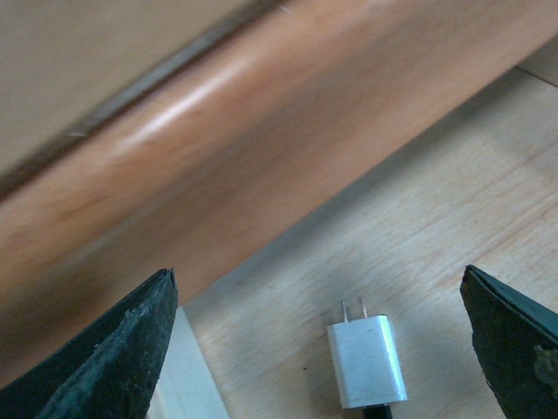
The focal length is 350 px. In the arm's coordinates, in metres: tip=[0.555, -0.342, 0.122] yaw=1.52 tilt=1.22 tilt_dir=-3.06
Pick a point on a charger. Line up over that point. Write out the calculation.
Charger: pixel (366, 362)
Where the gripper would land: (367, 387)
Error right in the image ~ 0.001 m
Error up in the image ~ 0.013 m
Image right, in the arm's axes = (cos(yaw), sin(yaw)) = (cos(1.52), sin(1.52)) = (0.051, 0.999)
Image up, in the arm's axes = (-sin(yaw), cos(yaw)) = (-0.999, 0.051)
Move = error right * image right + error up * image up = 0.001 * (0.051, 0.999) + 0.013 * (-0.999, 0.051) = (-0.013, 0.002) m
New position = tip + move = (0.555, -0.342) + (-0.013, 0.002) = (0.542, -0.340) m
Distance to move = sqrt((-0.013)**2 + 0.002**2) = 0.013 m
Lined up before the move (within 0.02 m)? 0.013 < 0.02, so yes
